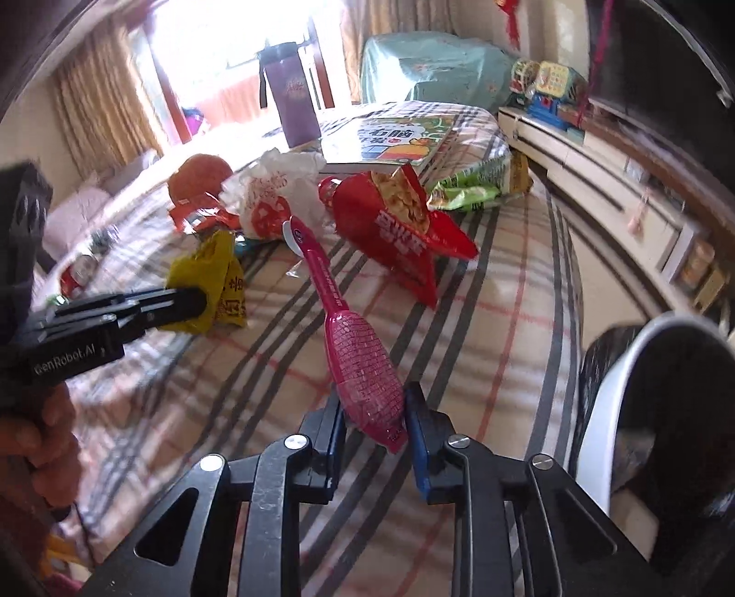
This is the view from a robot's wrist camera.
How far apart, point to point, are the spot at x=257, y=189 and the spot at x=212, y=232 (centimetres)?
It comes to 5.3 cm.

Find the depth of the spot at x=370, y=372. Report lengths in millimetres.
Maybe 101 mm.

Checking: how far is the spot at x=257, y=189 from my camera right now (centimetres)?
Roughly 18.9 cm from the viewpoint.

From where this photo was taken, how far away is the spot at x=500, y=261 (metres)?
Maybe 0.167 m.

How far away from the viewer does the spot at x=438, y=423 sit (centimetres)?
Roughly 8.9 cm.

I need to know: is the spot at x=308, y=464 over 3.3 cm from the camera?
Yes.

